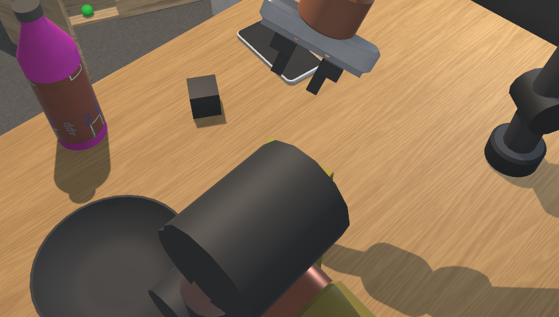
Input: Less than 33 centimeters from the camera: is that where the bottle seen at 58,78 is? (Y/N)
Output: N
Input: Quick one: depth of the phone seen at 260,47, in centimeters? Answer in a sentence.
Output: The phone seen at 260,47 lies at roughly 85.3 centimeters from the camera.
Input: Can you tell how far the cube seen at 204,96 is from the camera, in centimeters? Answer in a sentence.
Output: From where the picture was taken, the cube seen at 204,96 is about 74.4 centimeters away.
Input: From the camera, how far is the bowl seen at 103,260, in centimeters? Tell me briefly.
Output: The depth of the bowl seen at 103,260 is 63.5 centimeters.
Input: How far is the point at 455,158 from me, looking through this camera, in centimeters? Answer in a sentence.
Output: The estimated depth of the point at 455,158 from the camera is 73.0 centimeters.
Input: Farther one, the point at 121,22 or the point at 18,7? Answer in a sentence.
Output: Out of the point at 121,22 and the point at 18,7, the one further from the camera is the point at 121,22.
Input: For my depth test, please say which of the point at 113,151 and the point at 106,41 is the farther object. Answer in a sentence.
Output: Of the pair the point at 113,151 and the point at 106,41, the one farther out is the point at 106,41.
